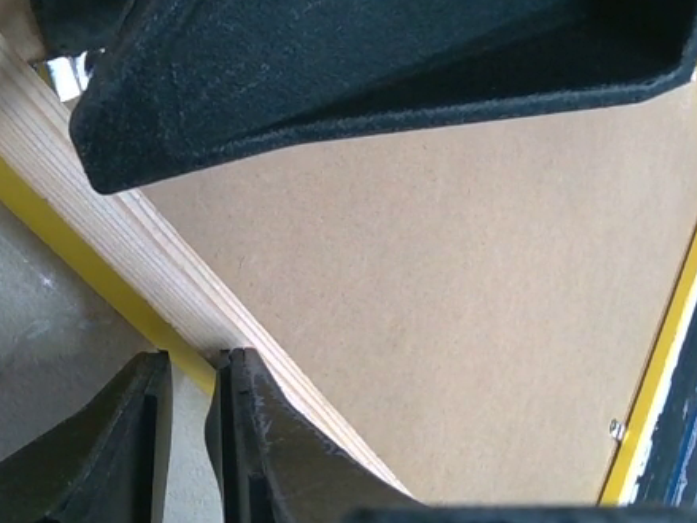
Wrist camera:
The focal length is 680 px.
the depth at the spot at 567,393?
The depth is 12.5 inches.
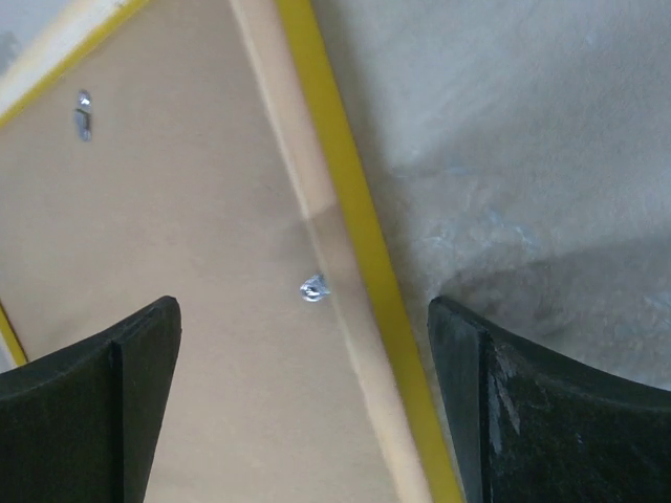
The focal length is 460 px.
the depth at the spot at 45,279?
The depth is 11.1 inches.
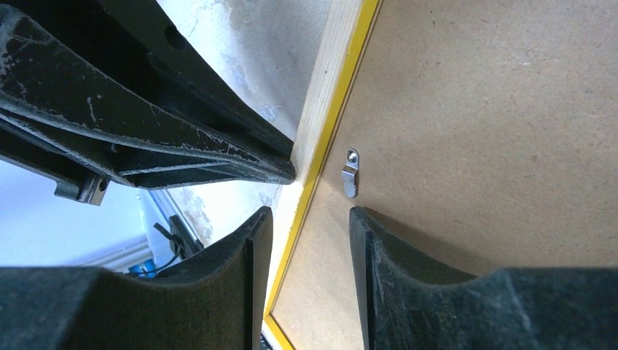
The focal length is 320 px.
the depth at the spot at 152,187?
The depth is 6.0 inches.
